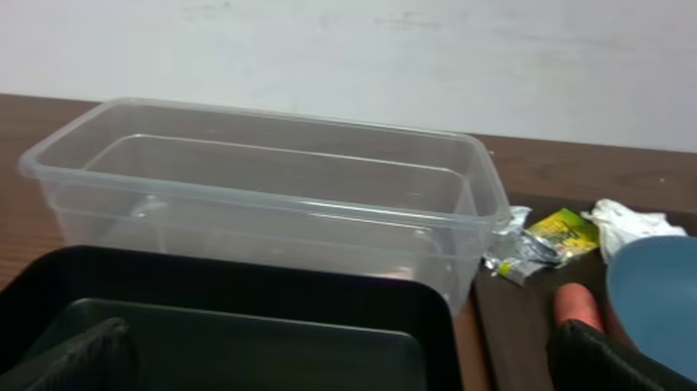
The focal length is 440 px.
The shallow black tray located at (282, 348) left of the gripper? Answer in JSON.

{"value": true}

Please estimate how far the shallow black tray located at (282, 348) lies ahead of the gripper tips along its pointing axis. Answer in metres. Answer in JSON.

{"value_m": 0.139}

